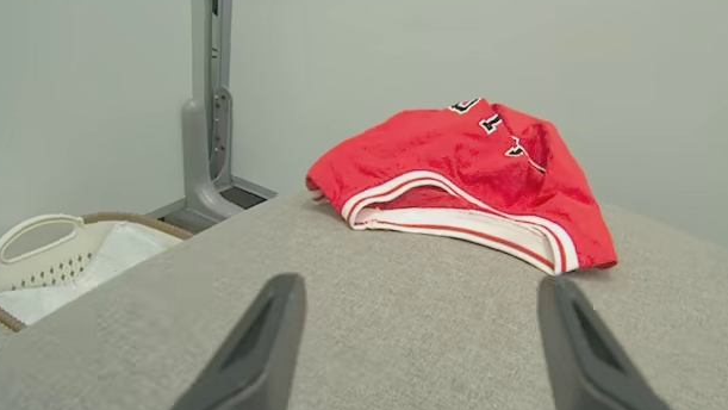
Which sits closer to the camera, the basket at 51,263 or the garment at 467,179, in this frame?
the garment
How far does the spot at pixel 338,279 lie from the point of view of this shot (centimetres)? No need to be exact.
35 centimetres
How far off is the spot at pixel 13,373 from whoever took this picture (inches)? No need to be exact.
11 inches
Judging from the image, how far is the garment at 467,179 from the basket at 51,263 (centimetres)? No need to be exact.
57 centimetres
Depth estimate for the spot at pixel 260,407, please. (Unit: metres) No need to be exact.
0.08 metres
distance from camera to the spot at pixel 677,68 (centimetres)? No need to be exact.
72 centimetres
